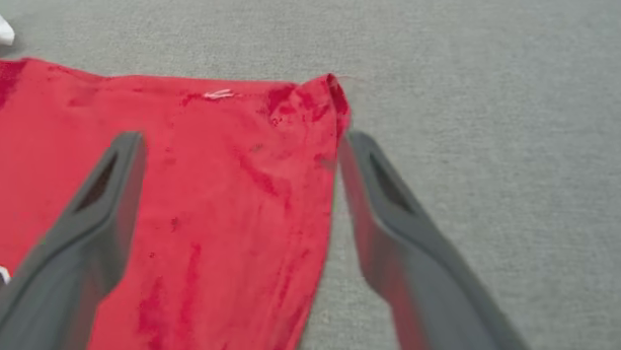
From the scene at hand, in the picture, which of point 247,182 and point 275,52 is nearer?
point 247,182

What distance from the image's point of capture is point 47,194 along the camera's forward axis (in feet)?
0.819

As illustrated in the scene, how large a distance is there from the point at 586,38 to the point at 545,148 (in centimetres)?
11.6

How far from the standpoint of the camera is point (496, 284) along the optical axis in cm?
22.3

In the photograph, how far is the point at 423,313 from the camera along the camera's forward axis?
73 millimetres

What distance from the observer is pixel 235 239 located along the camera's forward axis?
232 mm

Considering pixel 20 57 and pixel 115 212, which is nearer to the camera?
pixel 115 212

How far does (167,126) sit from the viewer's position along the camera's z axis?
280 millimetres

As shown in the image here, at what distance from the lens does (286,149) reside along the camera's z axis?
0.264 meters

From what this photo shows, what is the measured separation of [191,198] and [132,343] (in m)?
0.073

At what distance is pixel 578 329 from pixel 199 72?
0.244 m

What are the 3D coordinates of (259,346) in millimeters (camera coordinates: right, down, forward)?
(-21, 67, 203)

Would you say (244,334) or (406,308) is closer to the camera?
(406,308)

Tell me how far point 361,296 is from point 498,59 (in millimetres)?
186

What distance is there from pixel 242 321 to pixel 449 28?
243 mm

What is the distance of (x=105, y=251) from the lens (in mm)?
79

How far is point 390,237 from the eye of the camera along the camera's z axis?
0.082m

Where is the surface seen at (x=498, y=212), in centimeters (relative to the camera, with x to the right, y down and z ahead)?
(8.6, 1.6, 24.5)

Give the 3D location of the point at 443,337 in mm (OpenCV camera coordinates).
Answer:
(17, 21, 70)

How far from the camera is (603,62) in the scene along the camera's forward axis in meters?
0.318

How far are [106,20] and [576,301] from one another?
36.3 cm

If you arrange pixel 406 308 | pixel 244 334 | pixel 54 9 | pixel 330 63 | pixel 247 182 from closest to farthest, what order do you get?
1. pixel 406 308
2. pixel 244 334
3. pixel 247 182
4. pixel 330 63
5. pixel 54 9

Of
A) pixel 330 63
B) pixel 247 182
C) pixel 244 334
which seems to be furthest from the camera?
pixel 330 63
